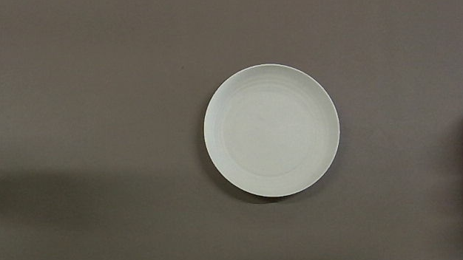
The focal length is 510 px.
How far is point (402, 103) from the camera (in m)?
0.875
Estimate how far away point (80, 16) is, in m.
0.888
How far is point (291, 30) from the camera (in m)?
0.887
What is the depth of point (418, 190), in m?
0.850
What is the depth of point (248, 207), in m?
0.851
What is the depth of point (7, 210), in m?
0.851
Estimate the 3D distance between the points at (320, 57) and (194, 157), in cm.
28.3
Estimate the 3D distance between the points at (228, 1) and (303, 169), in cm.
32.5
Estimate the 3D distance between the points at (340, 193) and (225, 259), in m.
0.223
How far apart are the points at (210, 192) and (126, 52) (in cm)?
28.5
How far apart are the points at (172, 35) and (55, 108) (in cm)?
24.0
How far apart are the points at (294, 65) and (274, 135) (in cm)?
13.1
